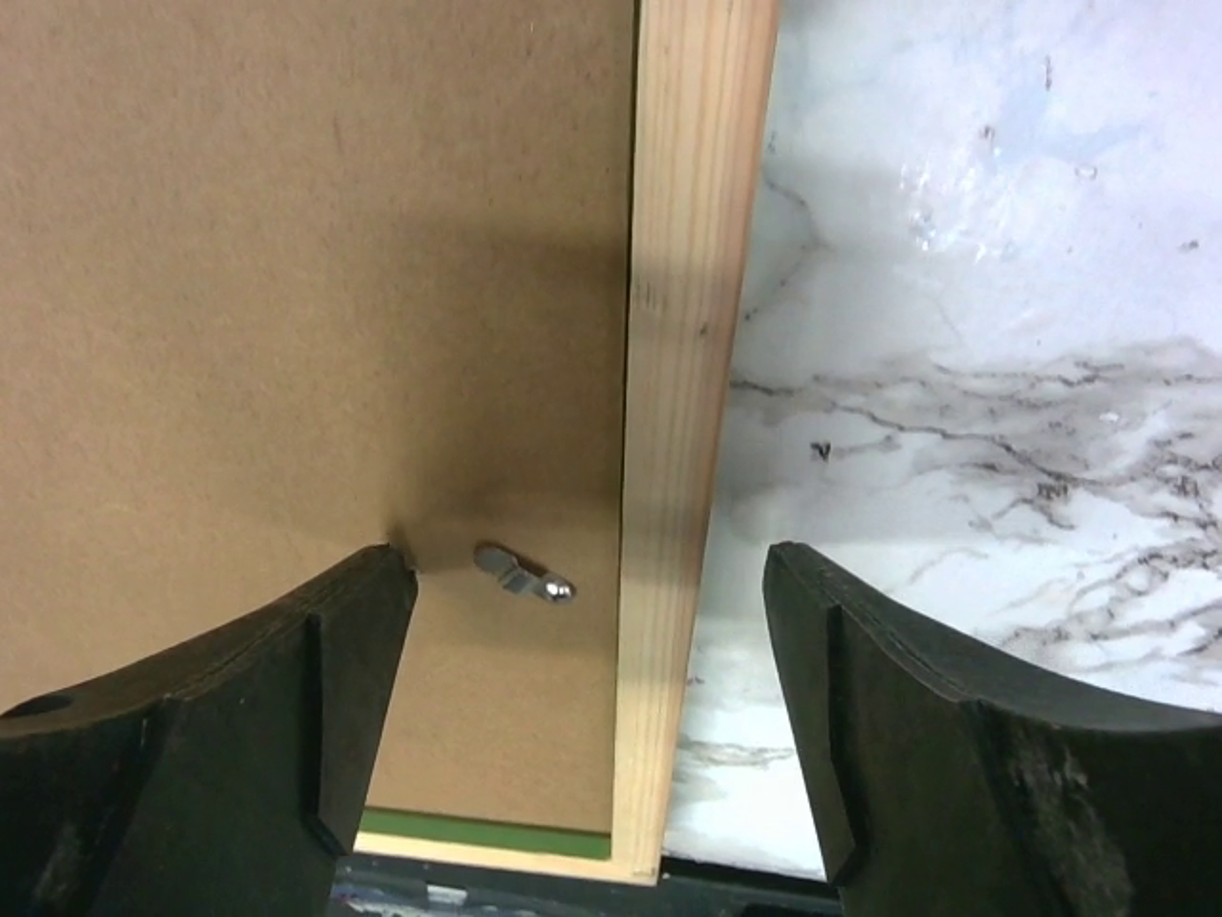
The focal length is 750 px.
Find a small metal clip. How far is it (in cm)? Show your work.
Location: (520, 577)
Edges: (474, 553), (567, 601)
Size in the image = √((567 − 474)² + (601 − 553)²) = 105 px
True size ≈ 2.2 cm
Distance from the camera = focal length × true size ÷ size in the image = 750 × 2.2 ÷ 105 = 15.7 cm
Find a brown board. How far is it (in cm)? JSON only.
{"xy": [316, 234], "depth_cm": 11.4}
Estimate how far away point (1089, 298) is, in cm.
11.7
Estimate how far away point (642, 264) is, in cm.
10.3
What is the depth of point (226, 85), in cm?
10.2
